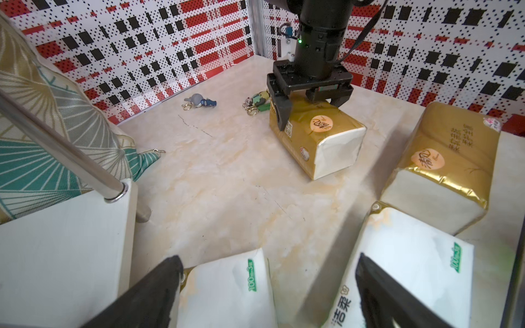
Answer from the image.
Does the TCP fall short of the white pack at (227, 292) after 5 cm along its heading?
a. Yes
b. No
b. No
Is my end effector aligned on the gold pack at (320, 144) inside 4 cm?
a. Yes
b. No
b. No
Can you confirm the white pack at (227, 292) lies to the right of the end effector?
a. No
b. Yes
a. No
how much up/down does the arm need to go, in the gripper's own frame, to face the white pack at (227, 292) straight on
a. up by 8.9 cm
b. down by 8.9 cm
b. down by 8.9 cm
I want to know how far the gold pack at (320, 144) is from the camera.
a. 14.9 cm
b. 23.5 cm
b. 23.5 cm
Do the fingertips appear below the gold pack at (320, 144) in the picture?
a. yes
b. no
a. yes
